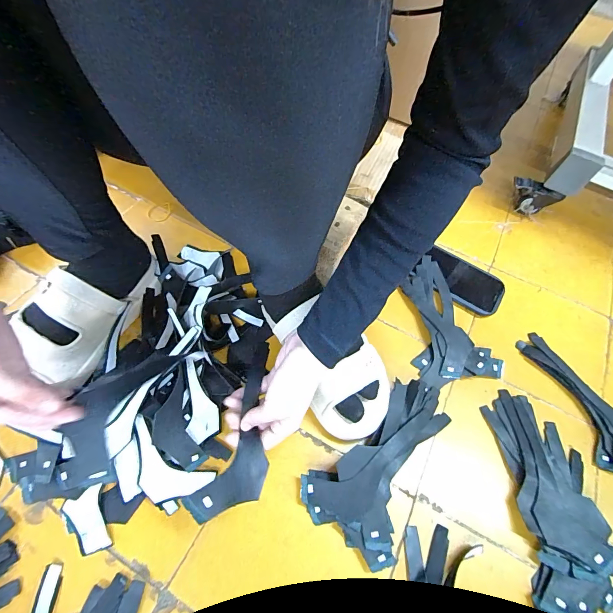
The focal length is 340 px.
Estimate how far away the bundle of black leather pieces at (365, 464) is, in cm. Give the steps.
Opposite edges: (438, 390), (369, 569)
True span ≈ 23.1 cm
Span in the image = √((438 − 369)² + (569 − 390)²) = 192 px
Distance = focal length × true span ÷ span in the image = 340 × 23.1 ÷ 192 = 40.9 cm
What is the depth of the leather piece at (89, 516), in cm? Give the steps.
Opposite edges: (84, 491), (106, 549)
True span ≈ 6.6 cm
Span in the image = √((106 − 84)² + (549 − 491)²) = 62 px
Distance = focal length × true span ÷ span in the image = 340 × 6.6 ÷ 62 = 36.2 cm
